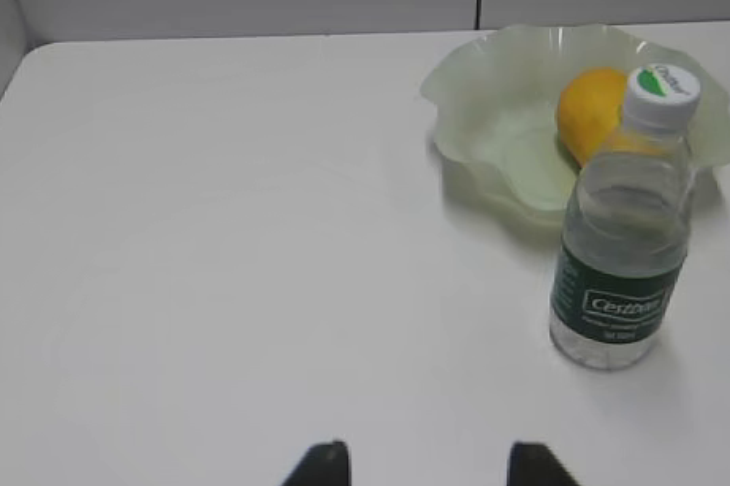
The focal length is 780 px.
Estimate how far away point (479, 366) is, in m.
0.442
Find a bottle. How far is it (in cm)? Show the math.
Location: (627, 208)
Opposite edges: (568, 205), (688, 226)
Size in pixels = √((688 - 568)² + (226 - 205)²) = 122 px
Real size ≈ 5.7 cm
Distance = focal length × real size / size in pixels = 780 × 5.7 / 122 = 36.4 cm
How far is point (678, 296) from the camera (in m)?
0.479
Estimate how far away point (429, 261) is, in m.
0.499
